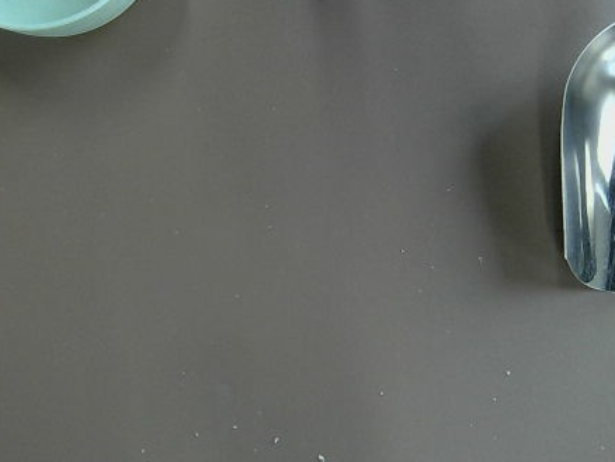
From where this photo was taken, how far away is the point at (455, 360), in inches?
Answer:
14.3 in.
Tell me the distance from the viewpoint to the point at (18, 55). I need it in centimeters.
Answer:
40.6 cm.
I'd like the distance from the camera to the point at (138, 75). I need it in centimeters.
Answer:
39.6 cm.
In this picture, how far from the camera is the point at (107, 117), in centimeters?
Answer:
39.7 cm.
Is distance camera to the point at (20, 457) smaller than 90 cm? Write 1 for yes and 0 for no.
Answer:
1
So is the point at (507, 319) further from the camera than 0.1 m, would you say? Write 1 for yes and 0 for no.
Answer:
1
